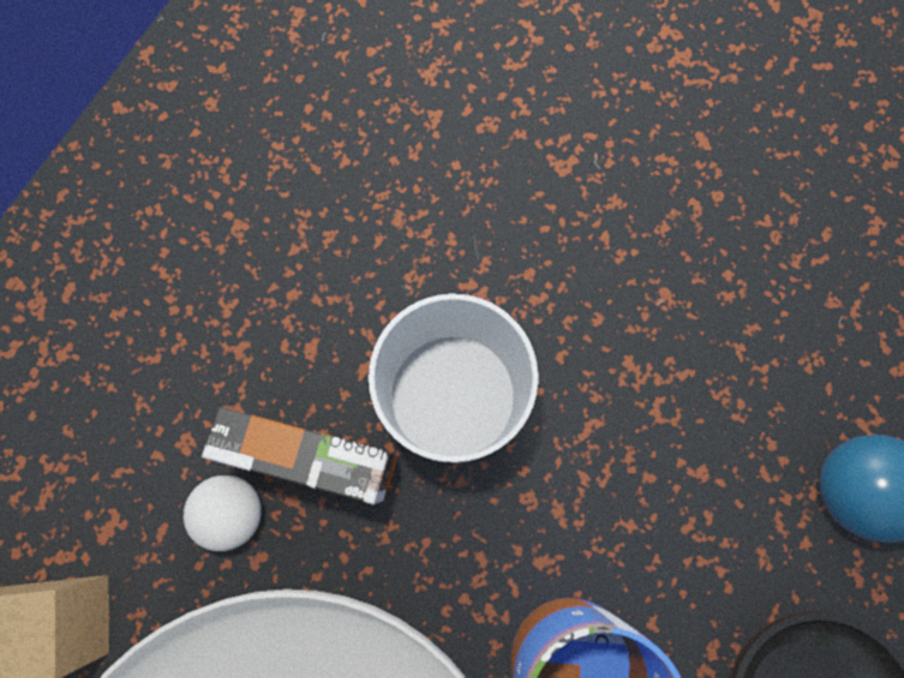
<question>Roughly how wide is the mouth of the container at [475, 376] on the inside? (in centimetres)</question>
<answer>7.5</answer>
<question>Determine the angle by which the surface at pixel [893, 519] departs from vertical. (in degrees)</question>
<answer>52</answer>
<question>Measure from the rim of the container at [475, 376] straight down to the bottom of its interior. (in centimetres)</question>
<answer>8.2</answer>
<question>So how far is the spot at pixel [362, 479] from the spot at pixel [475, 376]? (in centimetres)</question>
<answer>10.5</answer>
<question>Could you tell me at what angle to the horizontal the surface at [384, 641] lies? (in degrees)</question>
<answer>44</answer>
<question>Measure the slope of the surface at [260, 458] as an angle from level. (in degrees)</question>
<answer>0</answer>
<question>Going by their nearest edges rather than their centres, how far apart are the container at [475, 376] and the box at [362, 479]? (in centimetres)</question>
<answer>0.8</answer>
